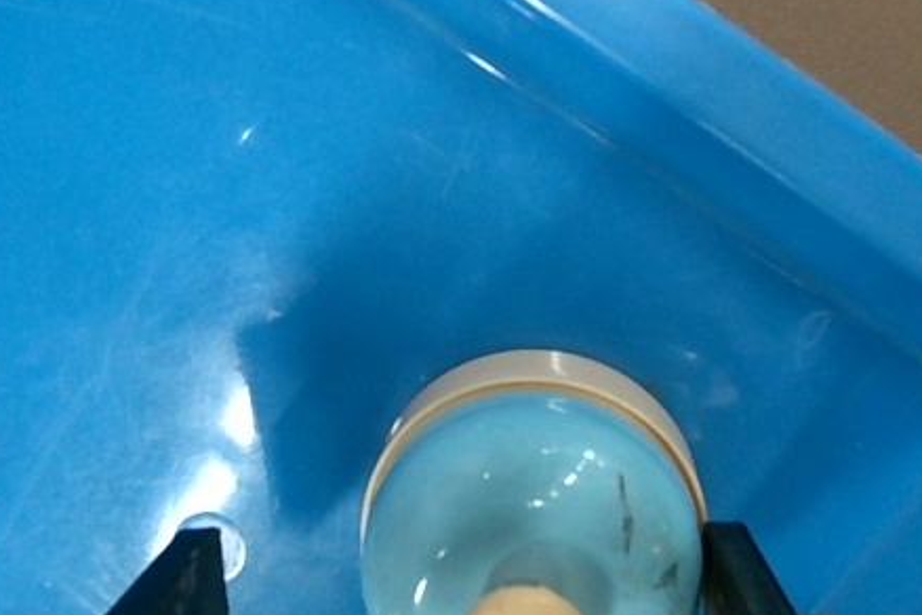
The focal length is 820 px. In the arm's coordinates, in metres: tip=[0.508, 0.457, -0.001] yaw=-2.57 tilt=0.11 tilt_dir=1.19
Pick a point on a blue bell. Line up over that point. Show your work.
Blue bell: pixel (531, 531)
Going straight down, the gripper lands at: (462, 540)
Error right in the picture ~ 0.016 m
Error up in the picture ~ 0.022 m
Picture right, in the arm's axes = (cos(yaw), sin(yaw)) = (cos(-2.57), sin(-2.57)) = (-0.841, -0.541)
Picture up, in the arm's axes = (-sin(yaw), cos(yaw)) = (0.541, -0.841)
Move = error right * picture right + error up * picture up = 0.016 * (-0.841, -0.541) + 0.022 * (0.541, -0.841) = (-0.002, -0.027) m
Target = tip + move = (0.508, 0.457) + (-0.002, -0.027) = (0.506, 0.430) m
Distance to move = sqrt((-0.002)**2 + (-0.027)**2) = 0.027 m
Lined up before the move (within 0.02 m)? 0.027 >= 0.02, so no
